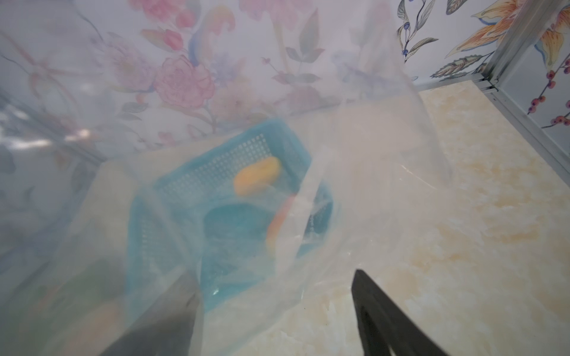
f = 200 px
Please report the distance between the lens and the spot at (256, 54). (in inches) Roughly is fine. Roughly 18 inches.
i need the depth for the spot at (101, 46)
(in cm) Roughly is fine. The depth is 41 centimetres.
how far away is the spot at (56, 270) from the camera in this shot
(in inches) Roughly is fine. Roughly 20 inches from the viewpoint.
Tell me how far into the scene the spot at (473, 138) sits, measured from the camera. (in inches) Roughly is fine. It's 16 inches away.
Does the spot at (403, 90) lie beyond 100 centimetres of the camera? No
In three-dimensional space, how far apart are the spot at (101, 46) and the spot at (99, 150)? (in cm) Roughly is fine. Around 38 centimetres, point to point.
